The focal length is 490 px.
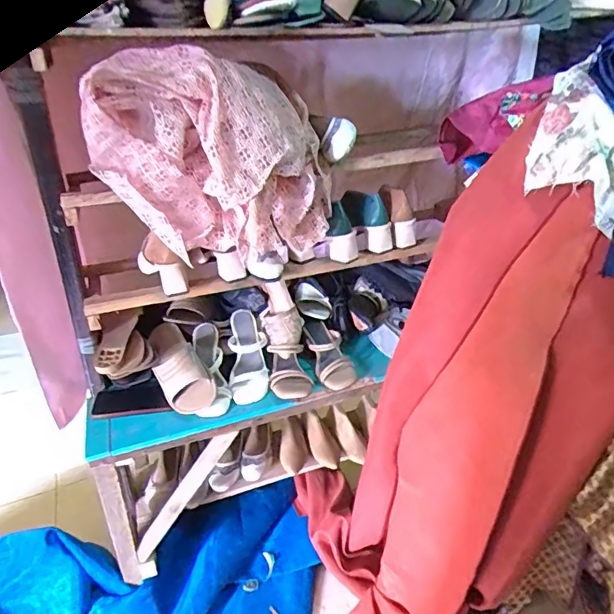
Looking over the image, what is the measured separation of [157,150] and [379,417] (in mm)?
728

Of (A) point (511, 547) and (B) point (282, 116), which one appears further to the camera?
(A) point (511, 547)

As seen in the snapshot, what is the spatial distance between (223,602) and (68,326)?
785 mm

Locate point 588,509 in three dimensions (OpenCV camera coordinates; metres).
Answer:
(0.530, 0.381, 0.931)

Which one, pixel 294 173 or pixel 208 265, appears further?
pixel 208 265

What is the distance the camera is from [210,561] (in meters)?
1.307

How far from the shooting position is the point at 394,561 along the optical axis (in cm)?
120.3

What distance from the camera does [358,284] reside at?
1.271 metres

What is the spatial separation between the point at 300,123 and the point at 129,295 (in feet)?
1.504

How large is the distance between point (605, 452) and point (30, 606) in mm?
1246

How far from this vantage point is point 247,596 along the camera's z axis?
1.253m

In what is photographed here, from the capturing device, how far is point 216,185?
0.805 meters

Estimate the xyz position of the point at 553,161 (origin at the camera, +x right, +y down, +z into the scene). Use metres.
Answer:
(0.392, -0.232, 0.787)

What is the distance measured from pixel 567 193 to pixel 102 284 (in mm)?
923

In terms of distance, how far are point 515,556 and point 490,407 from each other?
0.998ft

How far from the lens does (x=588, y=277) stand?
80.7 cm

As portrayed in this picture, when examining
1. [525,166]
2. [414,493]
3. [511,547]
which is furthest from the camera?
[414,493]

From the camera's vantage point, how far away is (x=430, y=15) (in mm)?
871

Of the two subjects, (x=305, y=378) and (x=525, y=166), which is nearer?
(x=525, y=166)

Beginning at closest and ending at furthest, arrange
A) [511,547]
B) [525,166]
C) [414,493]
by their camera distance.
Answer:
[525,166] < [511,547] < [414,493]

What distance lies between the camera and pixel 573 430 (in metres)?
0.841

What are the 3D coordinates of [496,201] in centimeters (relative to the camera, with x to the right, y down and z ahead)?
(32.7, -18.1, 85.4)

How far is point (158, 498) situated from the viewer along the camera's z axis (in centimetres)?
124.1
